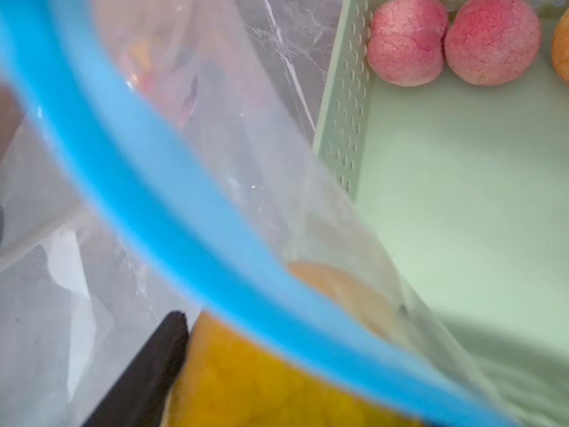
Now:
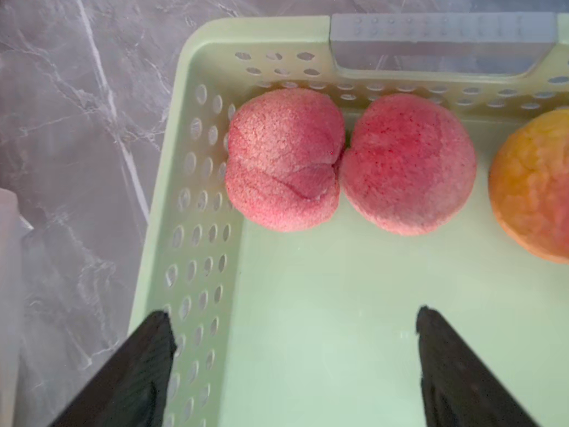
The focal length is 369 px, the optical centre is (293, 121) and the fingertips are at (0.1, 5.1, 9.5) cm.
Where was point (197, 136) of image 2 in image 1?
[357, 15]
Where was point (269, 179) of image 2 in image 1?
[401, 36]
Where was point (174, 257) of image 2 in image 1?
[339, 94]
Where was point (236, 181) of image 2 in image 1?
[378, 44]
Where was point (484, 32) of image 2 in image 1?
out of view
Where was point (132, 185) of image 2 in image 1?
[293, 83]
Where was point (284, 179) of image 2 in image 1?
[410, 35]
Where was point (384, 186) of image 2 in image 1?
[475, 31]
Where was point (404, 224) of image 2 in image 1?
[488, 62]
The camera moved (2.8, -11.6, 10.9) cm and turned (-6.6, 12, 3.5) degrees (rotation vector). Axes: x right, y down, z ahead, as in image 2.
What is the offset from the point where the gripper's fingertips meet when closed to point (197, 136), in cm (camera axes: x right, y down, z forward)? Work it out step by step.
Same point in image 1: (357, 15)
Lens distortion: small, but non-square pixels can throw off triangulation
Depth ≈ 16.8 cm
Right of the camera = (x − centre x) × depth / focal length = (197 − 293) × 16.8 / 369 = -4.4 cm
Down from the camera = (y − centre y) × depth / focal length = (136 − 121) × 16.8 / 369 = 0.7 cm
Offset = (right, down, depth) − fingertips = (-4.4, 0.7, 16.8) − (0.1, 5.1, 9.5) = (-4.5, -4.4, 7.3) cm
If I closed now, would that point be between the fingertips? no
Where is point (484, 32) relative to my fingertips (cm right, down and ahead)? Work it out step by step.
Same point in image 1: out of view, so can't triangulate
Depth ≈ 13.4 cm
Right of the camera ≈ 7.0 cm
Down from the camera ≈ -3.0 cm
Offset = (right, down, depth) − fingertips = (7.0, -3.0, 13.4) − (0.1, 5.1, 9.5) = (6.9, -8.1, 3.9) cm
If I closed now, would that point be between the fingertips? no
